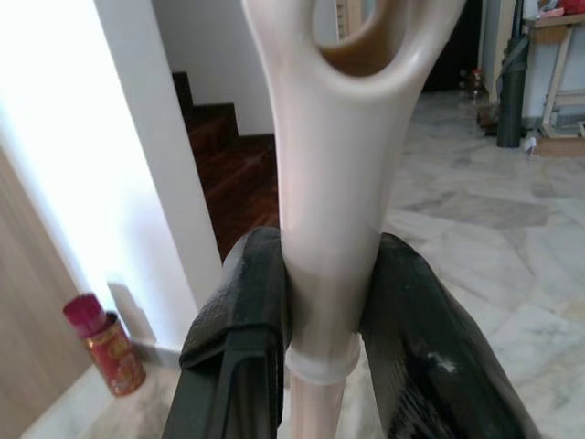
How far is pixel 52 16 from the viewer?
2.240 ft

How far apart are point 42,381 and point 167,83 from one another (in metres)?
0.868

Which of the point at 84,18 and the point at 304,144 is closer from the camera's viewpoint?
the point at 304,144

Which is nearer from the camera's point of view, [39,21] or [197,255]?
[39,21]

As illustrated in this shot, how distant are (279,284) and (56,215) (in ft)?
3.530

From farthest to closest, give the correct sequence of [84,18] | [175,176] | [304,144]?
[175,176]
[84,18]
[304,144]

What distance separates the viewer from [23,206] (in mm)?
957

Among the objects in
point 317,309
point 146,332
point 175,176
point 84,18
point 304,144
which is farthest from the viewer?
point 146,332

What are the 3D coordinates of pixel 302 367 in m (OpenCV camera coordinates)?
(0.002, 0.041, 0.102)

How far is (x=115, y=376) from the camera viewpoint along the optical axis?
0.989 metres

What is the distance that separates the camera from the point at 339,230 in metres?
0.068

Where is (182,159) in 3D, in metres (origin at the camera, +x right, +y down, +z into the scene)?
(-0.259, -0.131, 0.858)

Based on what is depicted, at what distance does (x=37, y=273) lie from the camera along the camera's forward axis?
3.252 ft

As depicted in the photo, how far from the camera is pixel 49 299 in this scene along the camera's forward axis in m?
1.024

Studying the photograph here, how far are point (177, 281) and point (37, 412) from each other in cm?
56.2

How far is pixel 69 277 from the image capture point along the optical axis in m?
1.076

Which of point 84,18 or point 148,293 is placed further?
point 148,293

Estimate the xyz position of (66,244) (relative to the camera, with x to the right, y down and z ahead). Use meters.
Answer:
(-0.618, 0.076, 1.003)

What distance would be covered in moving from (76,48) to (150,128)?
0.612ft

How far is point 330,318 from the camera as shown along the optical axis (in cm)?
8.5

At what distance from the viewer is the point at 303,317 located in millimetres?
84

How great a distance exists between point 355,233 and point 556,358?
1.142m

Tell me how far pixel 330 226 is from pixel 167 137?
2.687 ft
